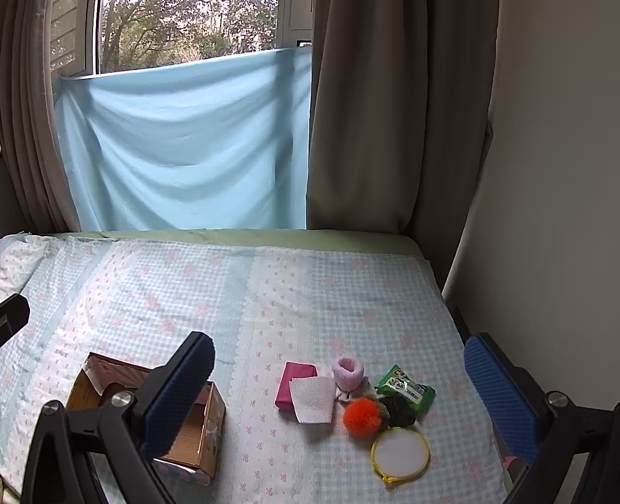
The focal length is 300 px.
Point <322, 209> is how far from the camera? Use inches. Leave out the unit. 40.6
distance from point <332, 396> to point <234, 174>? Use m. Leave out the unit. 0.926
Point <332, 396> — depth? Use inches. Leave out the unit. 21.0
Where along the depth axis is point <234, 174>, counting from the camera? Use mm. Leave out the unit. 1149
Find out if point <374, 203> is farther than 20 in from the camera yes
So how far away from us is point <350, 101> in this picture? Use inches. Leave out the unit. 30.8
